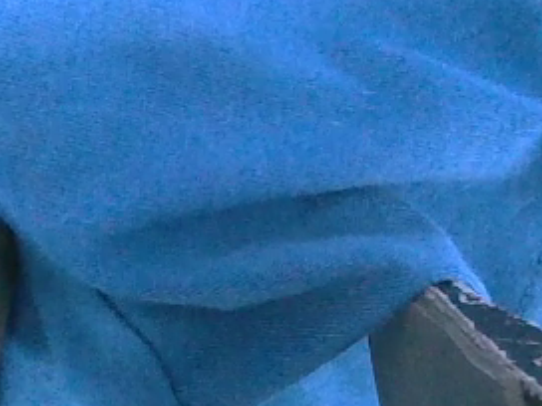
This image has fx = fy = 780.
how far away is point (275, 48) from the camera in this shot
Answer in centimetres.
About 13.4 centimetres.
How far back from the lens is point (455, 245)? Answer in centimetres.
About 15.6 centimetres.
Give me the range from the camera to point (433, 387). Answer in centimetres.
About 10.7 centimetres.
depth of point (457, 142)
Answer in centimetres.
About 14.3 centimetres.
